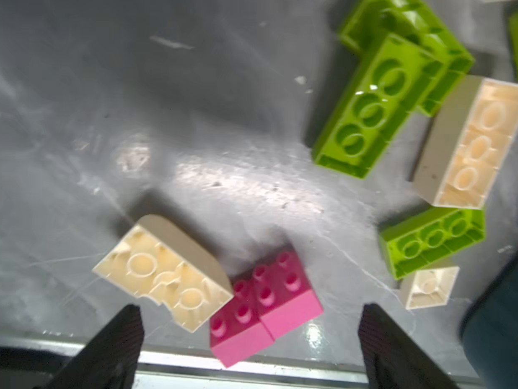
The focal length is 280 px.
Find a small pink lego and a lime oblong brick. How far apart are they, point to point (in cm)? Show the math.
Small pink lego: at (288, 305), depth ≈ 14.7 cm
Lime oblong brick: at (436, 233), depth ≈ 17.6 cm
Difference in the image plane ≈ 10.1 cm
Depth difference = 17.6 - 14.7 = 2.9 cm
Distance = √(difference in the image plane² + depth difference²) = √(10.1² + 2.9²) = 10.5 cm
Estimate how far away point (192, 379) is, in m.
0.19
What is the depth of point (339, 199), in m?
0.17
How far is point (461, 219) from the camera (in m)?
0.17
